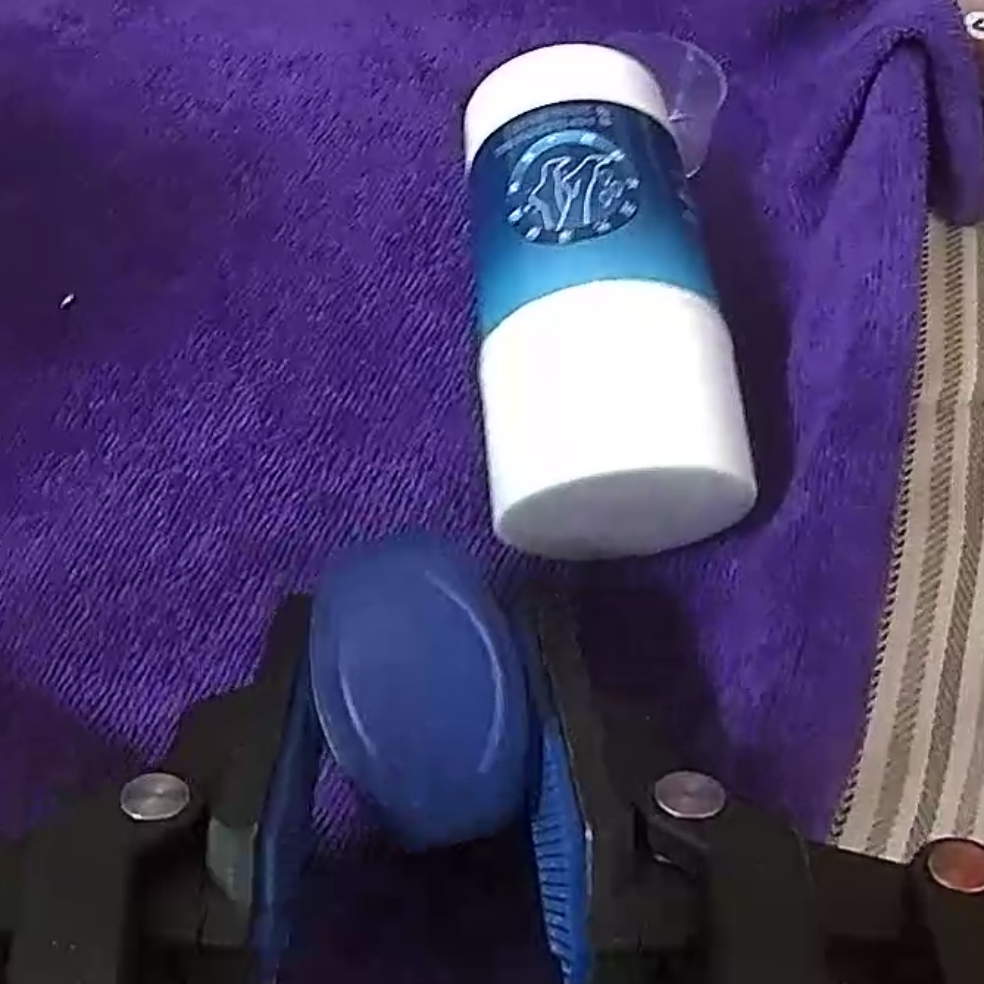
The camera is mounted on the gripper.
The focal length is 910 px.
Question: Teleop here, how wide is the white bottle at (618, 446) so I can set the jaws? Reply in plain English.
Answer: My estimate is 3.2 centimeters.

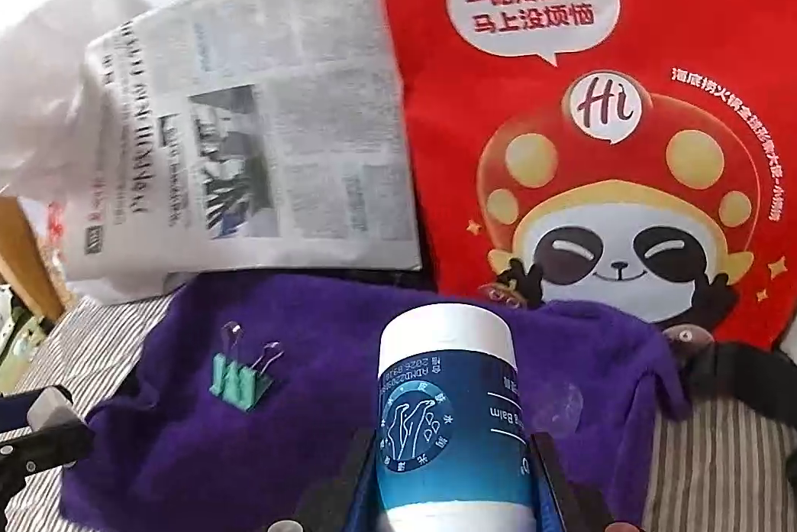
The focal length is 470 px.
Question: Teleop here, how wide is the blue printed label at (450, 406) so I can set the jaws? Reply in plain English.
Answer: My estimate is 3.1 centimeters.

